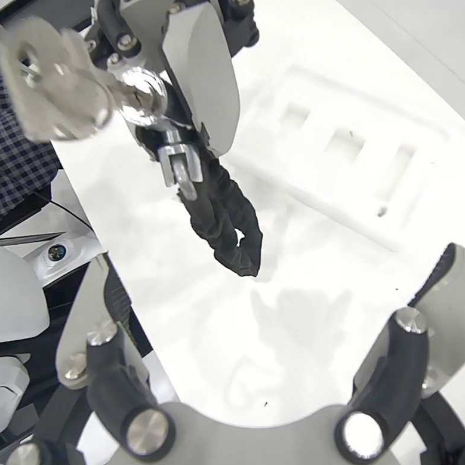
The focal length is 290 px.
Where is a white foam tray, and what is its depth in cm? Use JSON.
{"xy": [359, 157], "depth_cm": 41.8}
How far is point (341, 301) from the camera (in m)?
0.404
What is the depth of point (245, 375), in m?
0.398
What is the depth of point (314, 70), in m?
0.448
